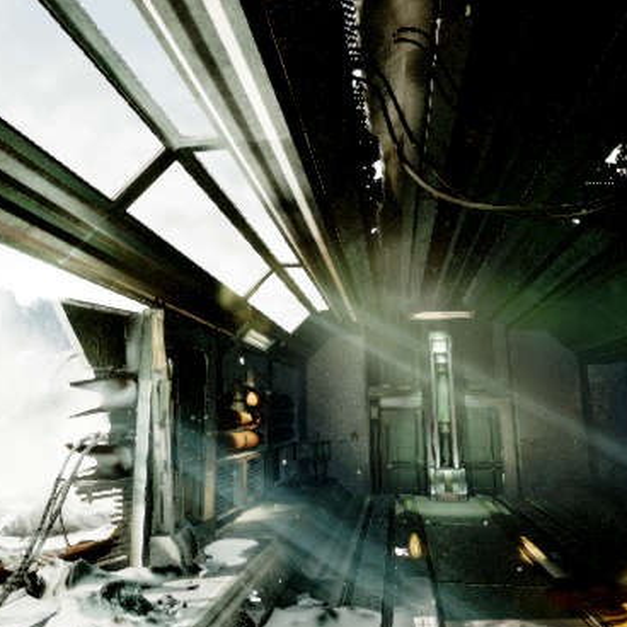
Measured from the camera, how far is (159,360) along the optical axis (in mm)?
5657

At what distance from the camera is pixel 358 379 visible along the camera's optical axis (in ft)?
47.0

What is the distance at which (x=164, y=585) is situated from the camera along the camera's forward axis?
521 centimetres

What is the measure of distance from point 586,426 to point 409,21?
40.2 feet

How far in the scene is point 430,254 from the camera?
9184 mm

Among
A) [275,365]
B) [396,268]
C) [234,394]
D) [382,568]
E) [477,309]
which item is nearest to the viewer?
[382,568]

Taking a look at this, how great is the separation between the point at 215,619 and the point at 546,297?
26.5ft

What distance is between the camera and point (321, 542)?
27.9ft

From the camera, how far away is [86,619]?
412 cm

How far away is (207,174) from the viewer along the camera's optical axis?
186 inches

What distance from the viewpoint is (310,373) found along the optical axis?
14.5 meters

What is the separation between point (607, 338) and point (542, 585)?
6.37 m

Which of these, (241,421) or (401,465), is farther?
(401,465)

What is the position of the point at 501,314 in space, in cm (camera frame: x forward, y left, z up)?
(1299, -449, -1)

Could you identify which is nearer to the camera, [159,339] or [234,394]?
[159,339]

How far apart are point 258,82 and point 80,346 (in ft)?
11.8

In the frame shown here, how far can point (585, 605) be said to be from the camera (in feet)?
18.6

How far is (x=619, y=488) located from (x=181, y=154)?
11.4m

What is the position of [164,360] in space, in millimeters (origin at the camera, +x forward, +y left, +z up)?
(5649, 1536, -477)

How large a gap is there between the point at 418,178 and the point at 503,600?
4.96 m

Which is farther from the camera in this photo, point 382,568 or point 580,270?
point 580,270

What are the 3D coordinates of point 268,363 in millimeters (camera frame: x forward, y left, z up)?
(10979, 902, -996)

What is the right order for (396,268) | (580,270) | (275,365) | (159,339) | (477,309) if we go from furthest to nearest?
(477,309)
(275,365)
(396,268)
(580,270)
(159,339)
